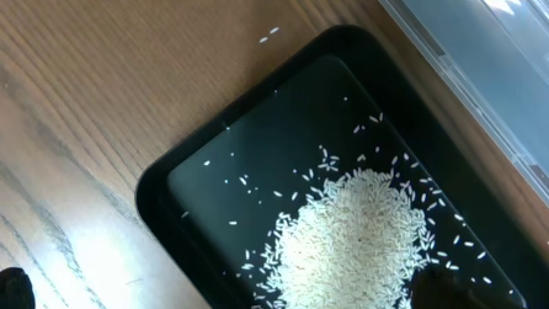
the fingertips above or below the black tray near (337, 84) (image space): below
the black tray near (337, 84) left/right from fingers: right: 8.6 cm
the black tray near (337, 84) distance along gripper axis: 20.8 cm
